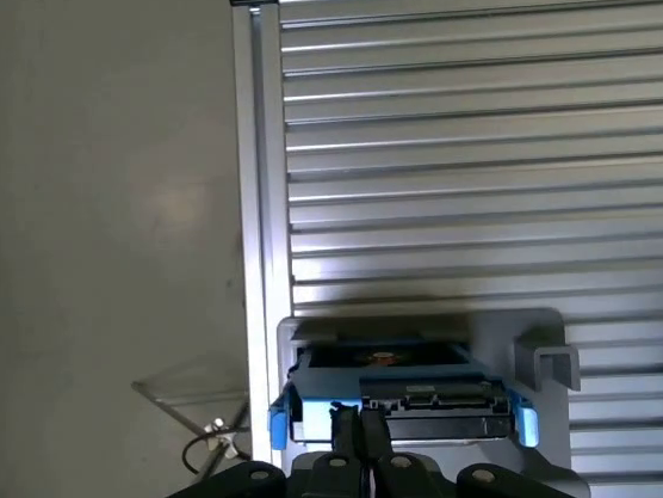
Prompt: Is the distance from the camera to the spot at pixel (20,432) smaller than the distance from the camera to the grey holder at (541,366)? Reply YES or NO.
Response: NO

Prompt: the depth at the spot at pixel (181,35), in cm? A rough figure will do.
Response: Close to 123 cm.

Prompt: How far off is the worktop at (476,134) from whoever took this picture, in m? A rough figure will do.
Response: It's 0.37 m away.

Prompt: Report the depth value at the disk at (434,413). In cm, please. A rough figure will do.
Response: The depth is 21 cm.

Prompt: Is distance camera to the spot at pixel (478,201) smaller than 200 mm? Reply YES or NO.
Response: NO

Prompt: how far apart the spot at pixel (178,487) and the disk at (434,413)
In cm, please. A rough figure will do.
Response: About 122 cm.

